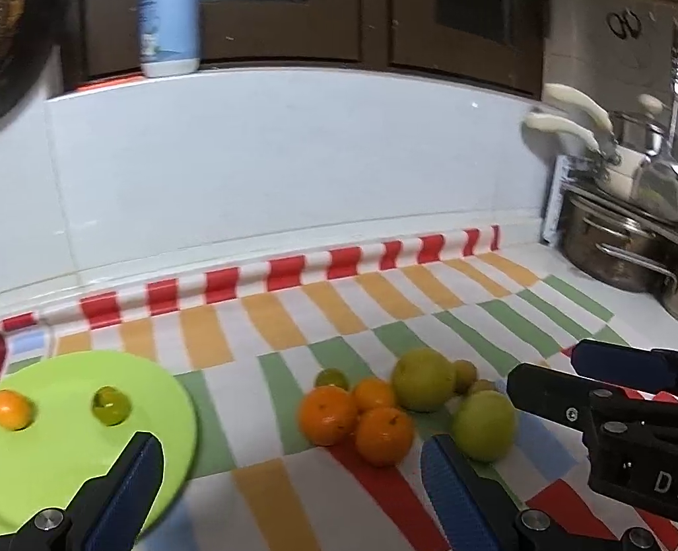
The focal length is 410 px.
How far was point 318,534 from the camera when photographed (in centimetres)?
20.2

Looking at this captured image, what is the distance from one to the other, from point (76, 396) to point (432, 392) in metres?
0.288

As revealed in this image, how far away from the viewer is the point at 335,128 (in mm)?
441

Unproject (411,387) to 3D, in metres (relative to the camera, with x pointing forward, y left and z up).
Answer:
(0.285, -0.054, -0.080)

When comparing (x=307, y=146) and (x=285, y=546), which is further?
(x=307, y=146)

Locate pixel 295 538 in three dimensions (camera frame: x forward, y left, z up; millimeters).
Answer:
(198, 22, -151)

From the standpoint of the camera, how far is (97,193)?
1.137 feet

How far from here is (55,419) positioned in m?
0.251

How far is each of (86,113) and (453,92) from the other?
1.428ft

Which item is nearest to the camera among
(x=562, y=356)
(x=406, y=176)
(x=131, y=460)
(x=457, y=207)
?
(x=131, y=460)

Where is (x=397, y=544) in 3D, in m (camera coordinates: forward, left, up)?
(0.198, -0.039, -0.154)

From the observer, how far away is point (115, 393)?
10.13 inches

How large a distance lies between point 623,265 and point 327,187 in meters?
0.475

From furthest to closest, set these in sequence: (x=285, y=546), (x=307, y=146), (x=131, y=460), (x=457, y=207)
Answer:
(x=457, y=207)
(x=307, y=146)
(x=285, y=546)
(x=131, y=460)

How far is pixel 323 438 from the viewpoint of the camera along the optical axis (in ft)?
0.836

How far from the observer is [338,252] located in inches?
19.00

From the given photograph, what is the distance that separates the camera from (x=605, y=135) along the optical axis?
0.529 m

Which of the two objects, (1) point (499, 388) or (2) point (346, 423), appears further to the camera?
(1) point (499, 388)

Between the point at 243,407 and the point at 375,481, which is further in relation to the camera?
the point at 243,407

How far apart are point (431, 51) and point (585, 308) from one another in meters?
0.409

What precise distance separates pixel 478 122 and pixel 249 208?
346 millimetres

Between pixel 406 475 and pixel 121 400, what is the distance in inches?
8.42

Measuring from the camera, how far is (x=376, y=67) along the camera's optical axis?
500 millimetres
